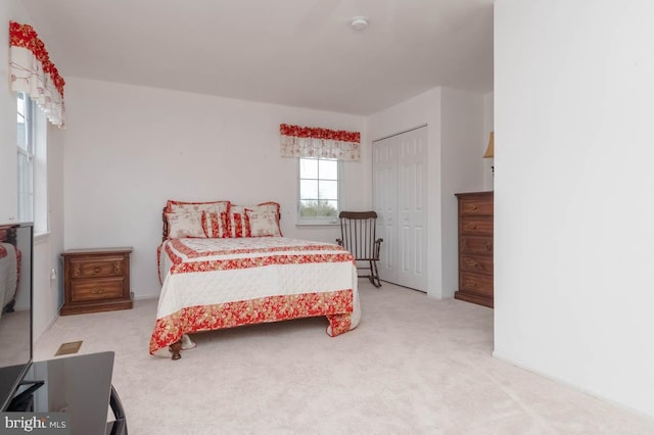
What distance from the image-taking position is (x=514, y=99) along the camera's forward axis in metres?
2.40

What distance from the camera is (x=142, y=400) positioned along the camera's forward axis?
1.93 meters

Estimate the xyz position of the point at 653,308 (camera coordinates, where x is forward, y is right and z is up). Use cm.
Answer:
(177, 153, -43)

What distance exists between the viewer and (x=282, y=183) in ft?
16.5

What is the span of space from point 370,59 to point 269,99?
5.49 feet

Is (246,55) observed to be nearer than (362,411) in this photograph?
No

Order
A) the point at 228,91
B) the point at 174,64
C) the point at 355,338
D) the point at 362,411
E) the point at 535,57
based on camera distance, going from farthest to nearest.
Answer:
1. the point at 228,91
2. the point at 174,64
3. the point at 355,338
4. the point at 535,57
5. the point at 362,411

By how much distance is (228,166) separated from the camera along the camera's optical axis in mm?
4695

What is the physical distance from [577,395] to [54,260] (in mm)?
4162

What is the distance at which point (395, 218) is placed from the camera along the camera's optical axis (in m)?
5.05

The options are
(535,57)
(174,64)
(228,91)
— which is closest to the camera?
(535,57)

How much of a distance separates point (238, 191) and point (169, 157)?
888 millimetres

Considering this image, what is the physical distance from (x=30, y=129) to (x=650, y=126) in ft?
13.7

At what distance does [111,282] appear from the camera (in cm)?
374

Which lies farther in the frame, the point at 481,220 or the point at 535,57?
the point at 481,220

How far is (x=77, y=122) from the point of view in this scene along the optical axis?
400cm

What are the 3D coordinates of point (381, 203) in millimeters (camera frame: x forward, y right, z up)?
(5336, 774, 195)

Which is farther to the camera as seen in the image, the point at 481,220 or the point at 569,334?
the point at 481,220

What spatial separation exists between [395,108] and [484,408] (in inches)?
154

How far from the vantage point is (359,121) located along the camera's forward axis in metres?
5.55

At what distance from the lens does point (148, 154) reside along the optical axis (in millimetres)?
4297

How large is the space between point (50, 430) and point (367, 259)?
411 cm

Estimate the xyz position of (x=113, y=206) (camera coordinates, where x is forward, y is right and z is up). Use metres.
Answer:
(4.15, -2.34, 0.12)
